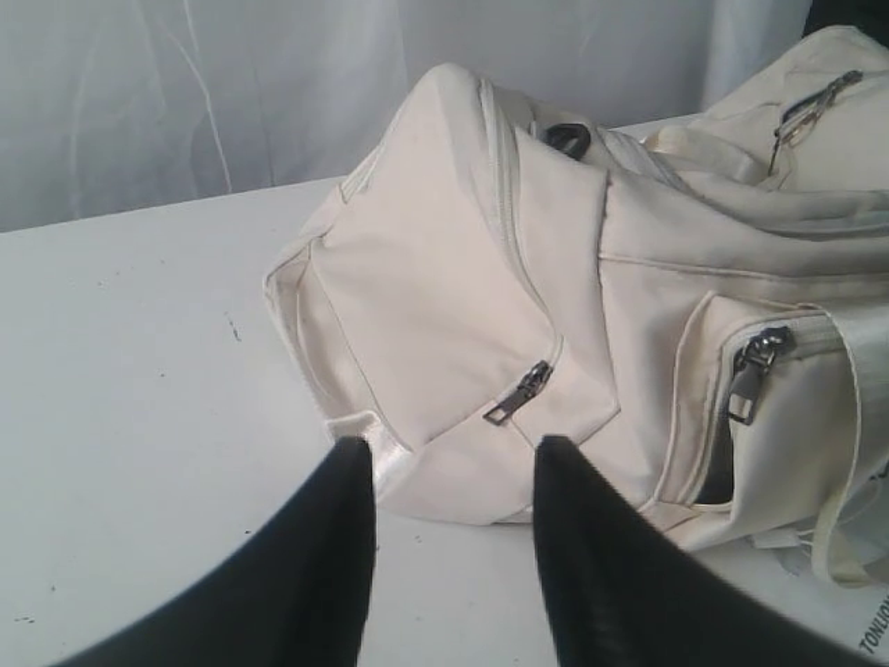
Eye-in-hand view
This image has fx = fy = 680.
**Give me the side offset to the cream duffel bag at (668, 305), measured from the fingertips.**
8.1 centimeters to the right.

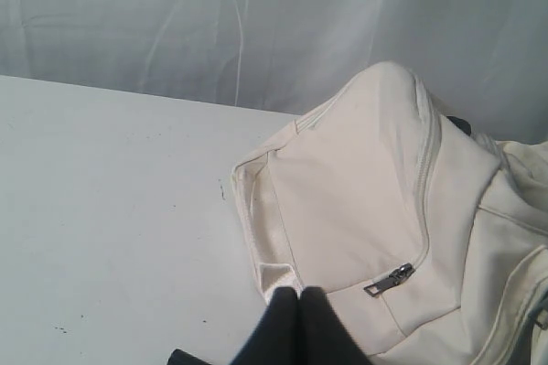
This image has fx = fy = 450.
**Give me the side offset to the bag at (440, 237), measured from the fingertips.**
8.6 centimeters to the right.

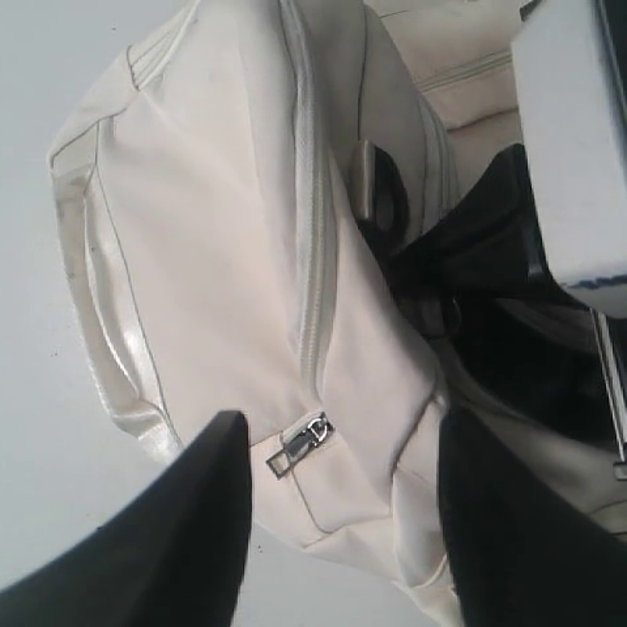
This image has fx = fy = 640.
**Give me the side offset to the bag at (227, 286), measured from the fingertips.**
5.4 centimeters to the left.

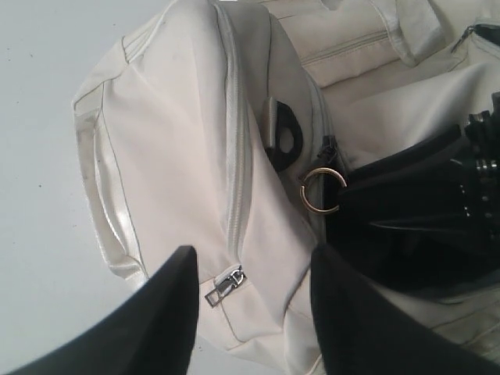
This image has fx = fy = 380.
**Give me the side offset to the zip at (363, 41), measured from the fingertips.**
12.7 centimeters to the right.

